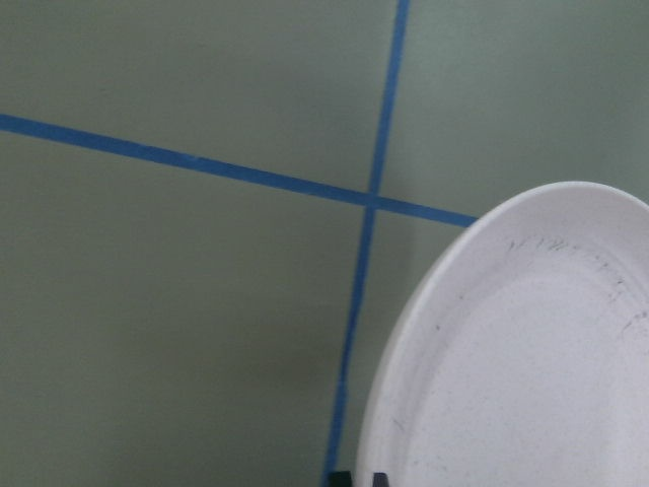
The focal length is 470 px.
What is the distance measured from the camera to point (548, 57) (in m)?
0.414

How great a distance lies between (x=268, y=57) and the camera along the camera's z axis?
33.1cm

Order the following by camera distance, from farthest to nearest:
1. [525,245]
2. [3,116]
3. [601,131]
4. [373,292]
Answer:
[601,131] > [373,292] > [3,116] > [525,245]

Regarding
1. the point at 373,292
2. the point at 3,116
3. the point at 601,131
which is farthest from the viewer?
the point at 601,131

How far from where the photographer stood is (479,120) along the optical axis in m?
0.387

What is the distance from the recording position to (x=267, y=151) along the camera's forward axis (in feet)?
1.081

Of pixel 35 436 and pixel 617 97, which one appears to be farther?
pixel 617 97

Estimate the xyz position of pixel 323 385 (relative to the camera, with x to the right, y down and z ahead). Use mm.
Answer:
(-1, 100, 339)

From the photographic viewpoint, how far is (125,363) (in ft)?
0.980

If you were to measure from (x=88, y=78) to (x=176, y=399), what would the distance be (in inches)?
8.33

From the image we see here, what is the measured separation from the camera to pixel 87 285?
0.293 meters

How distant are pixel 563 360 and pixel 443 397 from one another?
71 mm

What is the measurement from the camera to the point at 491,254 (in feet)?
0.644

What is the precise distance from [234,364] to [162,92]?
18.7 cm

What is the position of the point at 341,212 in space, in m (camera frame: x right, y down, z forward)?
(0.012, -0.025, 0.346)

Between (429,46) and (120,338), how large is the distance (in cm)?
31.3

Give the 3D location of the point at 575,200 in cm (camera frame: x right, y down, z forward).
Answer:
(10.9, -2.0, 20.5)

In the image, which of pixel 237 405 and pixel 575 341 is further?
pixel 237 405

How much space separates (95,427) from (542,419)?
256mm

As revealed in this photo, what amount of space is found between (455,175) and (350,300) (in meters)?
0.134

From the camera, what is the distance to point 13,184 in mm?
281

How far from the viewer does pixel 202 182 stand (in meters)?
0.316

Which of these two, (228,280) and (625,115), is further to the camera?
(625,115)
